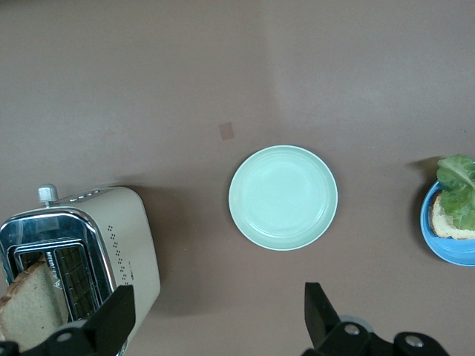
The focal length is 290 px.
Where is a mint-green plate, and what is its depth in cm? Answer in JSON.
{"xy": [283, 189], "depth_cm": 54.3}
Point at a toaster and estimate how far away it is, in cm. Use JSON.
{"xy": [91, 235], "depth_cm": 39.1}
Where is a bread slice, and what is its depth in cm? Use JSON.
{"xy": [442, 226], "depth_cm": 53.0}
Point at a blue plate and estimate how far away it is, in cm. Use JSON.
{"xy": [456, 251], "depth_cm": 54.3}
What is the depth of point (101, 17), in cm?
51.2
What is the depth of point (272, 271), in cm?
58.0
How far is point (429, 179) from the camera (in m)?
0.534
